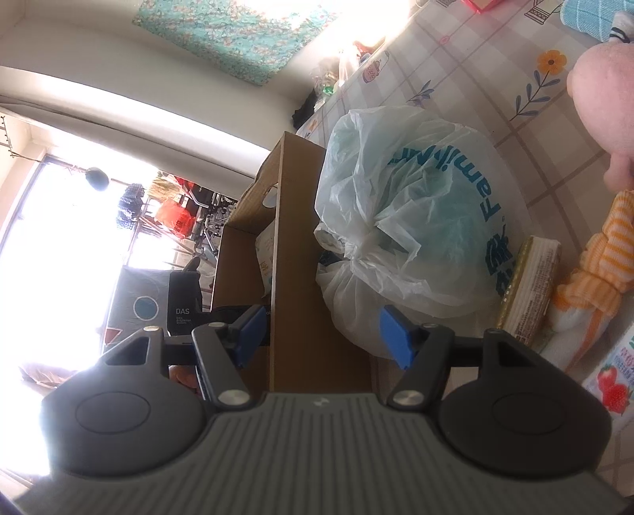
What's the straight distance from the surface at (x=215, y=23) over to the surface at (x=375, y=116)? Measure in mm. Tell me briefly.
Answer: Taking depth into account, the surface at (x=215, y=23) and the surface at (x=375, y=116) are 1905 millimetres apart.
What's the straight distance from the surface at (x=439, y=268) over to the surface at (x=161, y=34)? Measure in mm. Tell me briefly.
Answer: Taking depth into account, the surface at (x=439, y=268) and the surface at (x=161, y=34) are 2291 millimetres apart.
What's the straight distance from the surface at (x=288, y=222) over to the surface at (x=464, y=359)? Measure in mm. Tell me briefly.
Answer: Taking depth into account, the surface at (x=288, y=222) and the surface at (x=464, y=359) are 286 millimetres apart.
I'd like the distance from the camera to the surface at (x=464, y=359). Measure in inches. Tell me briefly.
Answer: The surface at (x=464, y=359) is at a depth of 3 inches.
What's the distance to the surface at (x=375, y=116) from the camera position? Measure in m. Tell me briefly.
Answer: Seen from the camera, the surface at (x=375, y=116) lies at a depth of 0.26 metres.
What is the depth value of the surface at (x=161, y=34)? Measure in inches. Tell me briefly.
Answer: The depth of the surface at (x=161, y=34) is 58 inches.
